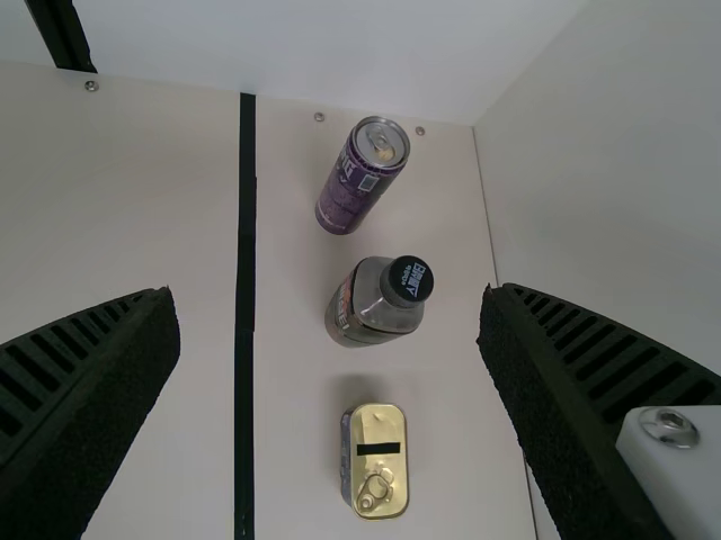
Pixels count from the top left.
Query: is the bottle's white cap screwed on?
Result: The bottle's cap is on, but it's black with light lettering, not white.
Query: How far into the scene is the brown plastic bottle at (370, 300), counting from the camera (inches)?
Result: 14.3 inches.
Query: What distance is the surface at (701, 231) from the camera at (inches)?
Result: 13.3 inches.
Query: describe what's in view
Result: An open pair of dark, ridged gripper fingers is over a white surface with a black stripe, where a purple can, a clear black-capped bottle and a gold-topped pull-tab tin stand in a rough line.
Query: Distance between the surface at (701, 231) and the brown plastic bottle at (370, 300) please
Answer in inches.
Result: 10.3 inches.
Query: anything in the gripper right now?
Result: No, it's empty.
